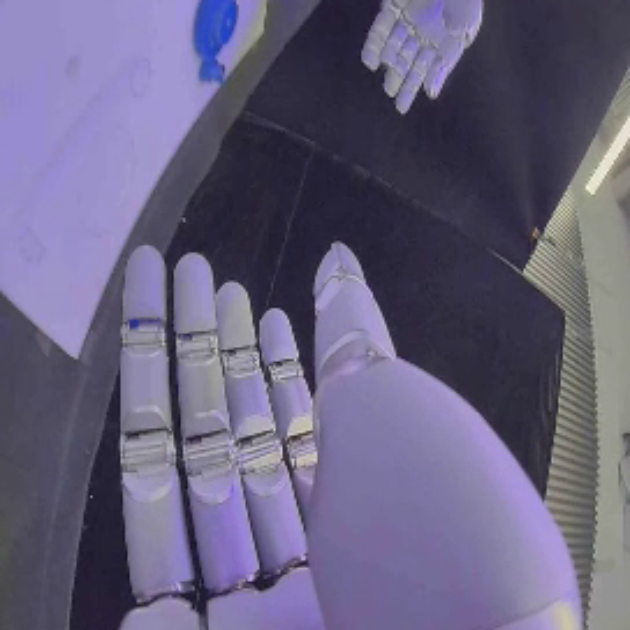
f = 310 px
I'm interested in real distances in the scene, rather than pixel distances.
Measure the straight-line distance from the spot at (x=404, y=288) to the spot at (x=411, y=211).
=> 22.4 centimeters.
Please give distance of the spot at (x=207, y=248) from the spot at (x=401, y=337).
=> 55.5 centimeters.
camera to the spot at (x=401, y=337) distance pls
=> 86.1 centimeters.
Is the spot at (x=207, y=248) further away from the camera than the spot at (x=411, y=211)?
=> No.
